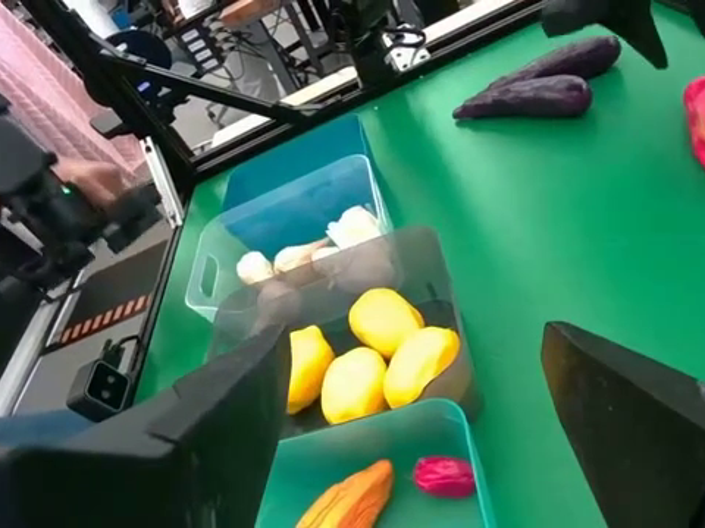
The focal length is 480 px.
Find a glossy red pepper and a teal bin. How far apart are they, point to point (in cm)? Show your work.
Glossy red pepper: at (445, 478), depth ≈ 29.2 cm
Teal bin: at (419, 431), depth ≈ 30.7 cm
Gap across the image ≈ 2.8 cm
Depth gap = 30.7 - 29.2 = 1.5 cm
Distance = sqrt(gap across the image^2 + depth gap^2) = sqrt(2.8^2 + 1.5^2) = 3.2 cm
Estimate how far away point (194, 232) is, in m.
0.731
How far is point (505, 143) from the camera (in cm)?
57.0
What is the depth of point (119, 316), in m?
2.322
